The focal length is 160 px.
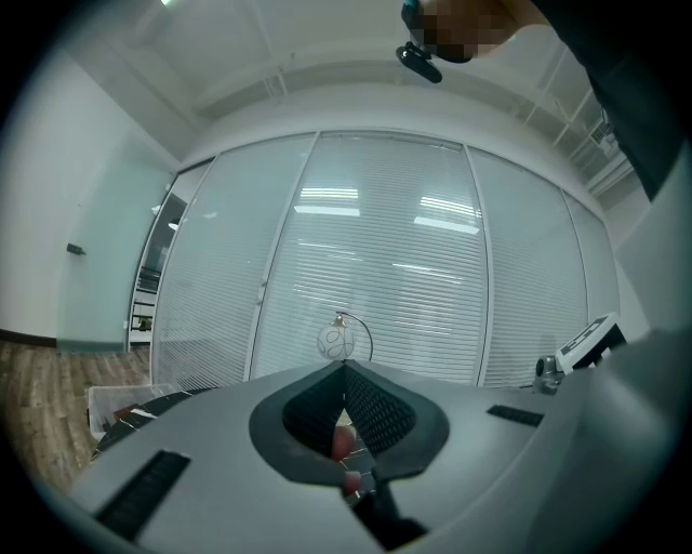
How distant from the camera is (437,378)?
60.0 cm

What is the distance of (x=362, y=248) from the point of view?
2.544ft

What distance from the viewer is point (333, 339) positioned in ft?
1.63

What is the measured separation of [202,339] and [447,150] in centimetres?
203.8

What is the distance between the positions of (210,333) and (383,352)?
959 mm

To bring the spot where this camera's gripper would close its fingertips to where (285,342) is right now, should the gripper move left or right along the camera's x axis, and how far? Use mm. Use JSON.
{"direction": "left", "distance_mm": 286}

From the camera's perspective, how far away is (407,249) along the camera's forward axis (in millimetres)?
747

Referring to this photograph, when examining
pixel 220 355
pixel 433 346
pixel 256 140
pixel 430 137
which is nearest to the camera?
pixel 433 346

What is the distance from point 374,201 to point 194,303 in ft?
4.20

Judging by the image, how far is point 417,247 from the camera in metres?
0.74

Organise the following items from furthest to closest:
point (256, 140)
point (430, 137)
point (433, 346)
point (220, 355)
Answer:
1. point (256, 140)
2. point (430, 137)
3. point (220, 355)
4. point (433, 346)

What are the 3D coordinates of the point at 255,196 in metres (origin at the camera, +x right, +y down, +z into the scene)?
(-0.598, -0.553, 0.954)

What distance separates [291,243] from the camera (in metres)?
0.83

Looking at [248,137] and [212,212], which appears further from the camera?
[248,137]

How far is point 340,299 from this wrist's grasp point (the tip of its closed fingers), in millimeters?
628

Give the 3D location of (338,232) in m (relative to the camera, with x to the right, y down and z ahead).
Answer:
(-0.028, -0.235, 0.811)

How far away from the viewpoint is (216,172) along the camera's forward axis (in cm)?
113.4

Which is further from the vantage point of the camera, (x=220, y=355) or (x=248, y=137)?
(x=248, y=137)

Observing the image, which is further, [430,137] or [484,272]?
[430,137]

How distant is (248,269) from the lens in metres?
0.82

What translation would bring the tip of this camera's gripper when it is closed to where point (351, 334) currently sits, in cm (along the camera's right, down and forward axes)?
(1.7, 13.8, 42.3)

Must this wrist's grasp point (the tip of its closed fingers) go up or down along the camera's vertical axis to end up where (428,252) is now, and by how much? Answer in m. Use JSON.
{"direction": "up", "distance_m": 0.177}

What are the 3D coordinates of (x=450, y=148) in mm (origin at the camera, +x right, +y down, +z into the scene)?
(767, -941, 873)

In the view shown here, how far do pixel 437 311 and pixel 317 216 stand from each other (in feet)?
2.50

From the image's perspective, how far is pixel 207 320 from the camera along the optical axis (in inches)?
31.16

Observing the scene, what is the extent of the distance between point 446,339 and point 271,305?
0.84 meters

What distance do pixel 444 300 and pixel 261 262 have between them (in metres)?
0.94
